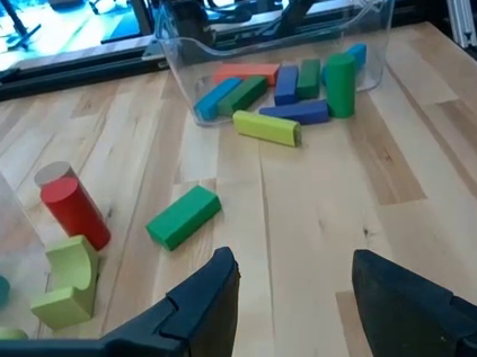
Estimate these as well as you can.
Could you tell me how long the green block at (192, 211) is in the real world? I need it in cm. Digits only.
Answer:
6.3
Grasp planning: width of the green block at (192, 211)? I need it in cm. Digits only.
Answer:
3.2
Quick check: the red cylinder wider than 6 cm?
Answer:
Nope.
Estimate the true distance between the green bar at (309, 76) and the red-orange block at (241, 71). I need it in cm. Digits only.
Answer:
8.0
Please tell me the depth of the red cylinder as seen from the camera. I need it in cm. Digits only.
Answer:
27.7
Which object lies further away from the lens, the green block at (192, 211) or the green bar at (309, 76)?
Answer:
green bar
